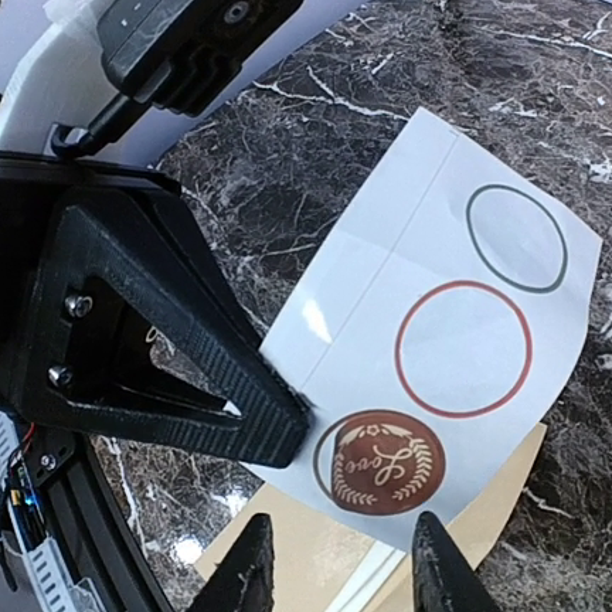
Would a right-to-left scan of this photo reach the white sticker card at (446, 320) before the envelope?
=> yes
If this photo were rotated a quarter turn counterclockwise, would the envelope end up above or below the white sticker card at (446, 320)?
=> below
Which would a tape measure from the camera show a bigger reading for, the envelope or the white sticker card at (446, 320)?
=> the envelope
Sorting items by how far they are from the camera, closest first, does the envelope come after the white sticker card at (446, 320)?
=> yes
